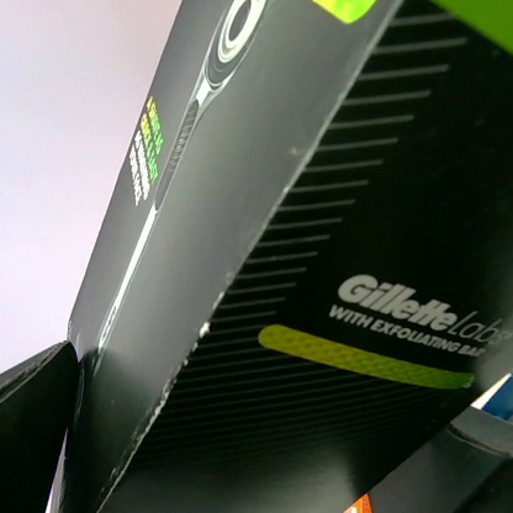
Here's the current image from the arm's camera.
Input: Would a gripper nudging the box at (353,225) straight to the image's closest side edge push it left or right?
Output: right
Input: Splitting the image down the middle, would the left piece hold less or more of the box at (353,225) than the right piece?
Output: less
